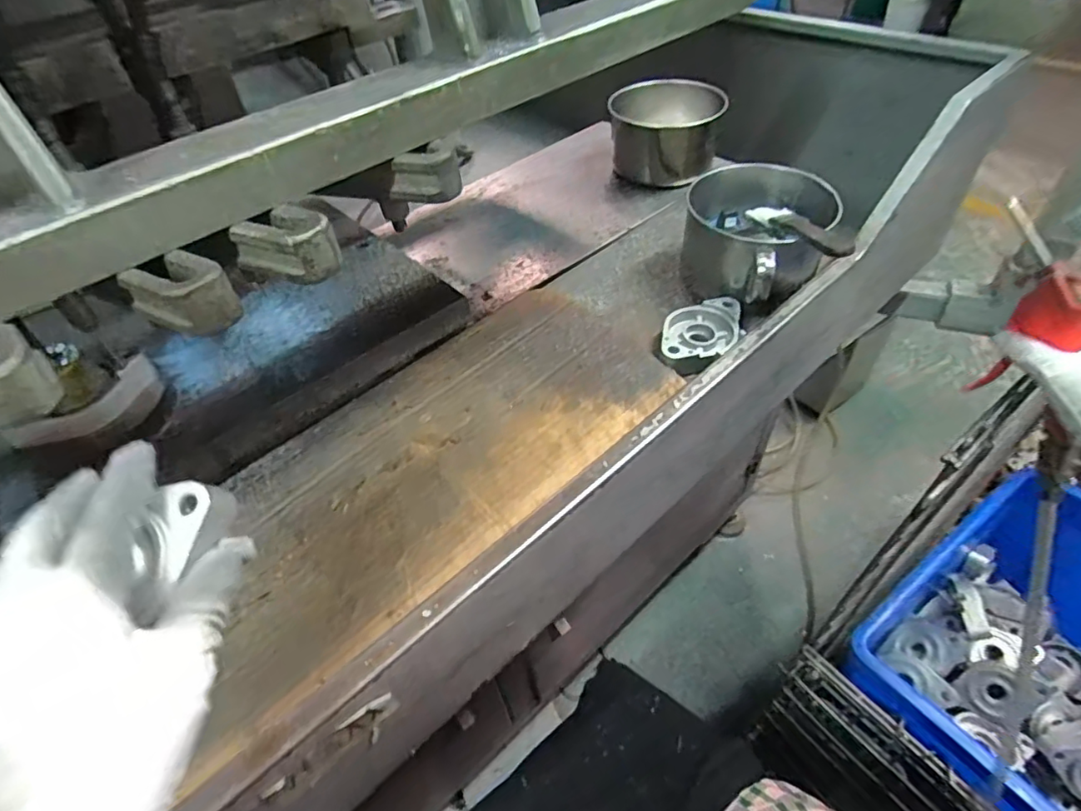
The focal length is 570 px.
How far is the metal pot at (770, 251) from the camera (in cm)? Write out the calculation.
Endpoints: (685, 219), (841, 219)
Physical span ≈ 14.7 cm
Span in pixels = 841 - 685 = 156 px
Depth = focal length · physical span / span in pixels = 570 · 14.7 / 156 = 53.7 cm
